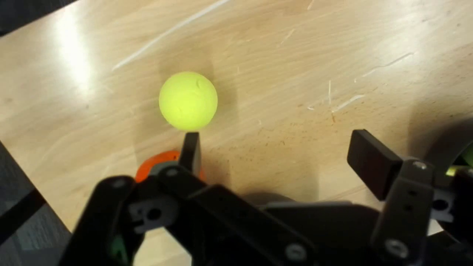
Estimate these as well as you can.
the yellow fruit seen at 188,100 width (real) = 2in
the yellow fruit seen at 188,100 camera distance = 10in
